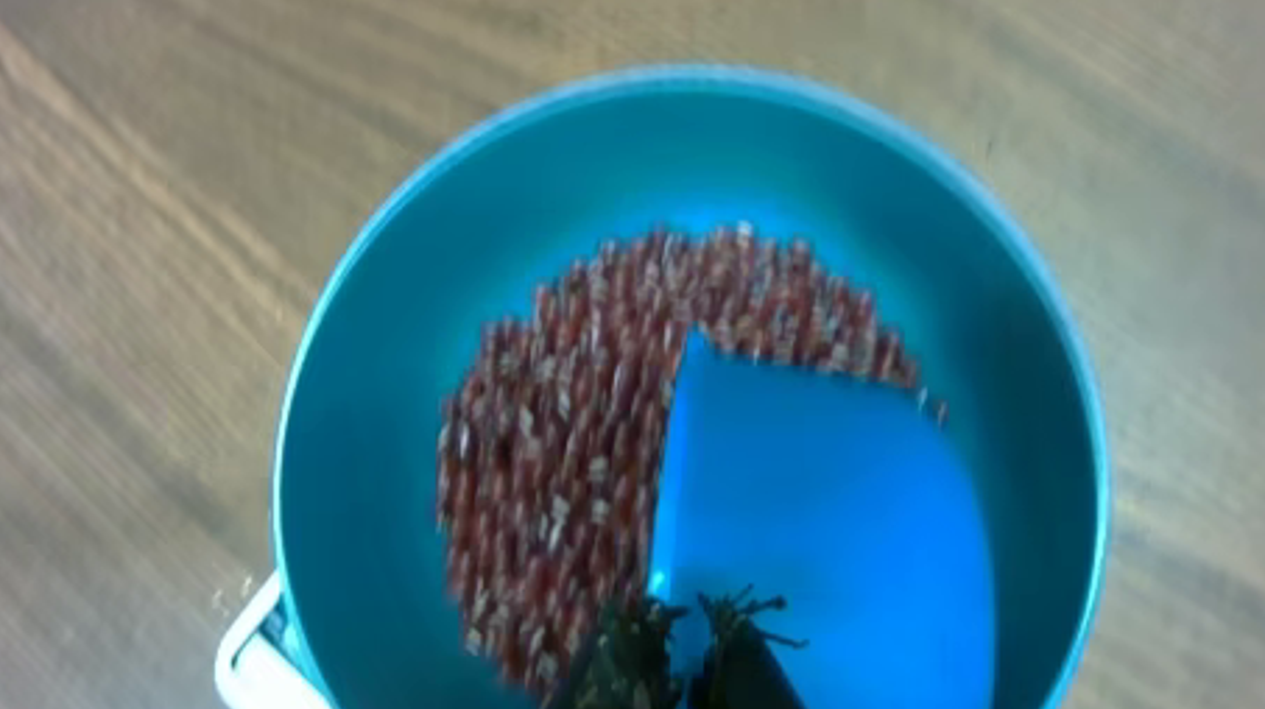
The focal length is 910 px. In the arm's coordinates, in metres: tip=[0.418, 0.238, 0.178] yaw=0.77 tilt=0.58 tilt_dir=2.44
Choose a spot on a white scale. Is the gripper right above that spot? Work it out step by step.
White scale: pixel (277, 704)
Going straight down, the gripper lands at: (736, 530)
Offset right in the image ≈ -0.136 m
Offset up in the image ≈ -0.052 m
Image right, in the arm's axes = (cos(yaw), sin(yaw)) = (cos(0.77), sin(0.77)) = (0.718, 0.696)
Image up, in the arm's axes = (-sin(yaw), cos(yaw)) = (-0.696, 0.718)
Move = offset right × image right + offset up × image up = -0.136 × (0.718, 0.696) + (-0.052) × (-0.696, 0.718) = (-0.061, -0.132) m
Target = tip + move = (0.418, 0.238) + (-0.061, -0.132) = (0.357, 0.106) m
Distance to move = √((-0.061)² + (-0.132)²) = 0.145 m
Lined up (within 0.02 m)? 0.145 ≥ 0.02, so no
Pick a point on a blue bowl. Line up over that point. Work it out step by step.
Blue bowl: pixel (688, 149)
Going straight down, the gripper lands at: (736, 530)
Offset right in the image ≈ -0.010 m
Offset up in the image ≈ 0.095 m
Image right, in the arm's axes = (cos(yaw), sin(yaw)) = (cos(0.77), sin(0.77)) = (0.718, 0.696)
Image up, in the arm's axes = (-sin(yaw), cos(yaw)) = (-0.696, 0.718)
Move = offset right × image right + offset up × image up = -0.010 × (0.718, 0.696) + 0.095 × (-0.696, 0.718) = (-0.073, 0.061) m
Target = tip + move = (0.418, 0.238) + (-0.073, 0.061) = (0.345, 0.299) m
Distance to move = √((-0.073)² + 0.061²) = 0.095 m
Already lined up (within 0.02 m)? 0.095 ≥ 0.02, so no
